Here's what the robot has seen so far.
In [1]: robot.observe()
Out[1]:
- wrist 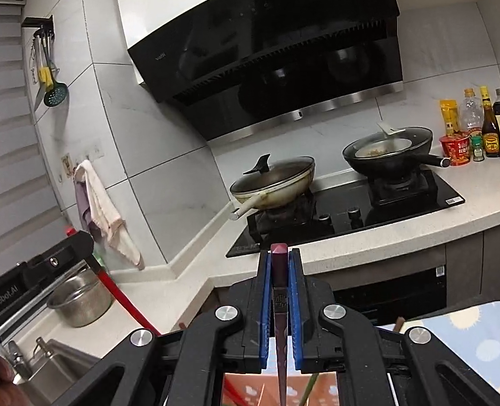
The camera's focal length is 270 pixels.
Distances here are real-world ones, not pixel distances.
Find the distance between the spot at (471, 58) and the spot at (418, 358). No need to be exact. 133cm
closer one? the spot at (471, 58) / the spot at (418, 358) The spot at (418, 358)
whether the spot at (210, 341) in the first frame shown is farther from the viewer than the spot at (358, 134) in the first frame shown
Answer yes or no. No
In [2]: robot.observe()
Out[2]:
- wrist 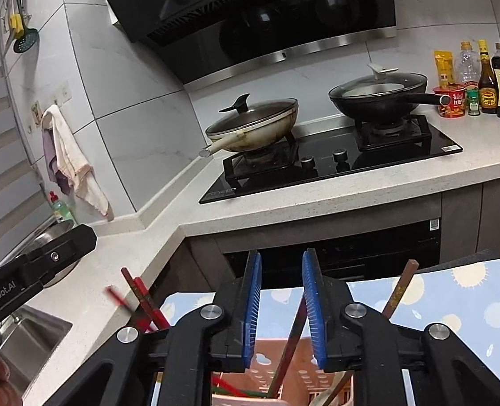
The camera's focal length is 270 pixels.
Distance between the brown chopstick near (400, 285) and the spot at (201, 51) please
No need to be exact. 103cm
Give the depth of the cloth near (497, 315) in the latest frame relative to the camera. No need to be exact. 24cm
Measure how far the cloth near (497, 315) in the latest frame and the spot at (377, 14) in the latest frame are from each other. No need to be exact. 96cm
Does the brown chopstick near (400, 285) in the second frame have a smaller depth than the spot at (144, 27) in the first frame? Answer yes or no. Yes
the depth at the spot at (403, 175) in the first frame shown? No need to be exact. 80cm
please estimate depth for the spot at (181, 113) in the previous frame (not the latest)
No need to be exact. 113cm
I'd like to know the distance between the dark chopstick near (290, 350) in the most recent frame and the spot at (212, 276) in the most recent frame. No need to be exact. 64cm
